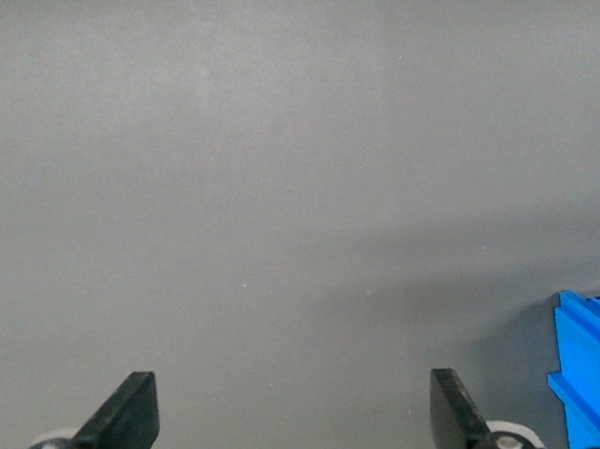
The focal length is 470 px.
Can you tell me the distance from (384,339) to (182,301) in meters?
0.27

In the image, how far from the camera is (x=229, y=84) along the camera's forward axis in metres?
0.56

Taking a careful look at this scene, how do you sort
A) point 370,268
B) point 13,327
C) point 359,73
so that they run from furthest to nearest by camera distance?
point 13,327 > point 370,268 > point 359,73

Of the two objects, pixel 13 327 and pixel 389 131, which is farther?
pixel 13 327

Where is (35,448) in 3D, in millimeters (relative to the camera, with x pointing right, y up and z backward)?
(-59, -50, -107)

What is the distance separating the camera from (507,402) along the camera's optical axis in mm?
624

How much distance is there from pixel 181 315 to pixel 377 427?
0.31 meters

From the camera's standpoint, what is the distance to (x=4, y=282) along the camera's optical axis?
628mm

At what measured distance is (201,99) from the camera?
0.57 m

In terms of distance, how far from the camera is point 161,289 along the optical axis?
61.8 centimetres

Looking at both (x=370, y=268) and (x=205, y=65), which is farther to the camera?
(x=370, y=268)

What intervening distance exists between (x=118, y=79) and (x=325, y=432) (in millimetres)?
531

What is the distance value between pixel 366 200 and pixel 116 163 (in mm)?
311

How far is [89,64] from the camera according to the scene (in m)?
0.57

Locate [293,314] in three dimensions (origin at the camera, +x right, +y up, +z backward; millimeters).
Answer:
(-7, -117, -615)

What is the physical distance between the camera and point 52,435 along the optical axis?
669 mm

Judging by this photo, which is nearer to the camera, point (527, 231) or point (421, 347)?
point (527, 231)

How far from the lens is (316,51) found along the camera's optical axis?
54.8 centimetres

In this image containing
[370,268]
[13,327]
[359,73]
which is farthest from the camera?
[13,327]

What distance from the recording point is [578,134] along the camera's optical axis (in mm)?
550

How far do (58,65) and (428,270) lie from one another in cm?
51.4

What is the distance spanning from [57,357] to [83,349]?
1.50 inches

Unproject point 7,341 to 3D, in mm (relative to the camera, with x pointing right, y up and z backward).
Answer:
(-390, -157, -645)
